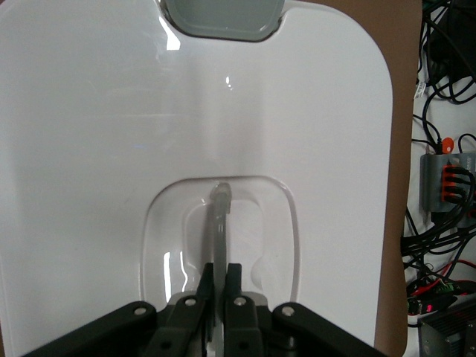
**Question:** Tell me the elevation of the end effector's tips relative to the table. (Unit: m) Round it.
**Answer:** 0.19 meters

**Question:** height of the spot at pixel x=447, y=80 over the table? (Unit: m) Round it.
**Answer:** 0.00 meters

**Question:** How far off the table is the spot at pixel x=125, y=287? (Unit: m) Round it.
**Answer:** 0.16 meters

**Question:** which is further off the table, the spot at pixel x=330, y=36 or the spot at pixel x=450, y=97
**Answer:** The spot at pixel x=330, y=36

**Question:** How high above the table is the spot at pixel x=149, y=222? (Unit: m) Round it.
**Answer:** 0.17 meters

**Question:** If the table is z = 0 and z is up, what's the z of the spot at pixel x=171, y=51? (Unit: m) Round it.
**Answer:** 0.17 meters

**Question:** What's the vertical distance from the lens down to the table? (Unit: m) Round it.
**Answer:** 0.34 meters

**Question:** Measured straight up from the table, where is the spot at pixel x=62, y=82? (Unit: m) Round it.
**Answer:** 0.17 meters

